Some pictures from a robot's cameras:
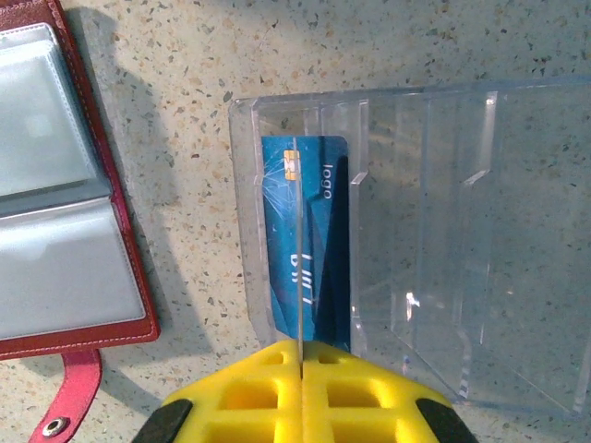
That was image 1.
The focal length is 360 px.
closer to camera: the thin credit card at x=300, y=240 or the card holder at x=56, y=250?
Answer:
The thin credit card is in front.
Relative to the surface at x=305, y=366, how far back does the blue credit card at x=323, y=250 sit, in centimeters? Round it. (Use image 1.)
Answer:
5 cm more distance.
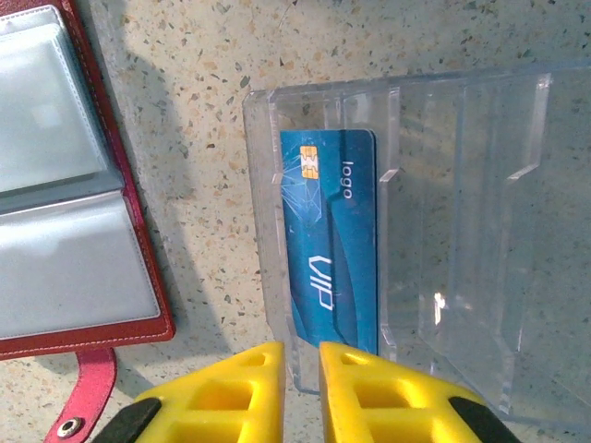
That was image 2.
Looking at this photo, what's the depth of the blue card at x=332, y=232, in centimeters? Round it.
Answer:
It's roughly 12 cm from the lens.
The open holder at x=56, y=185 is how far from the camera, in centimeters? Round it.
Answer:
Its depth is about 15 cm.
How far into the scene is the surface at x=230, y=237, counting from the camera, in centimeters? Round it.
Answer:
It's about 16 cm away.
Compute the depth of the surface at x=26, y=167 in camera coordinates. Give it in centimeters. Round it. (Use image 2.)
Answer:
Maybe 15 cm.
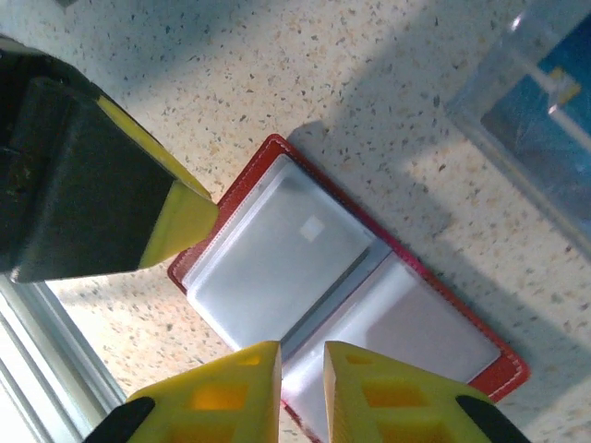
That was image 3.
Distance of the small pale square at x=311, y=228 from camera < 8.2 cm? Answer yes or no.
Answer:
no
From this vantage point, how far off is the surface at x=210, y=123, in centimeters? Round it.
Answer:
Roughly 20 cm.
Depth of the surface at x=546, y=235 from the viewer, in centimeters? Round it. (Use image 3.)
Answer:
15 cm.
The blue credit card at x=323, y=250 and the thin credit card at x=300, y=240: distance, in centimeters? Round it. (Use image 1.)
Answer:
I'd say 1 cm.
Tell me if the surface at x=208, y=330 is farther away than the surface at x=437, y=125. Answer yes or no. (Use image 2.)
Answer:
yes
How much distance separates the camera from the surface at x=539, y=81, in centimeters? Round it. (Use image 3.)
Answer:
Around 13 cm.
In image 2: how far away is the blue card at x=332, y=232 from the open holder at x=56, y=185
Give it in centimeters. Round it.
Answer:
Best guess: 12 cm.
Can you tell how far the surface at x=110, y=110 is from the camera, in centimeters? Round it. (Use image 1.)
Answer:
Roughly 16 cm from the viewpoint.
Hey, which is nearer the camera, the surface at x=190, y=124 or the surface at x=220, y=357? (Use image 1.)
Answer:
I'd say the surface at x=190, y=124.
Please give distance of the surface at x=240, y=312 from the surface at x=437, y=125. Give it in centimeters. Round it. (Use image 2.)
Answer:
approx 12 cm
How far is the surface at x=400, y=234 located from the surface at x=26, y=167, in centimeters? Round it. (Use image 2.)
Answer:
They're about 16 cm apart.
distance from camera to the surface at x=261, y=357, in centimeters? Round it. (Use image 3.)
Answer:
Around 8 cm.
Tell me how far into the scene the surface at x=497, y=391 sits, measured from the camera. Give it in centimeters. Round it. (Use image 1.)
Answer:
Approximately 19 cm.
